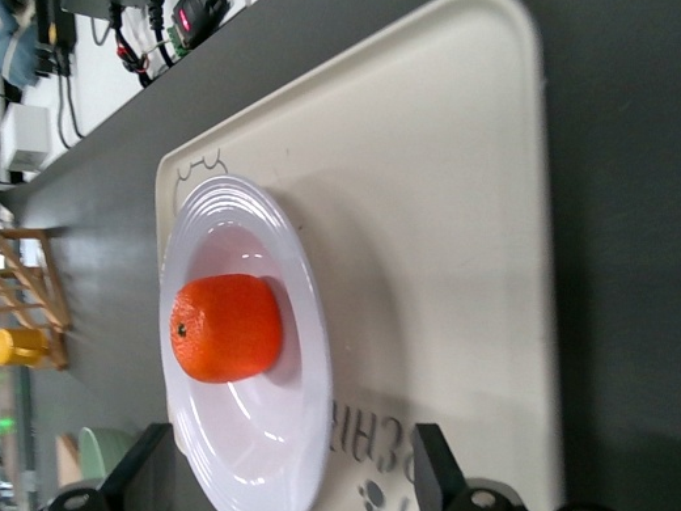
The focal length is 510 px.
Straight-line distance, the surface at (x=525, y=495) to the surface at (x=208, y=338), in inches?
7.0in
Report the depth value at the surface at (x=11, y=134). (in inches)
39.6in
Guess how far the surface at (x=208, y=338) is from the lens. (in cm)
28.4cm
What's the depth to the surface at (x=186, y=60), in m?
0.438m
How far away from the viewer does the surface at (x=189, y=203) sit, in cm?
34.6cm
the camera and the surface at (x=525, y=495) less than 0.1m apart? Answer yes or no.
no
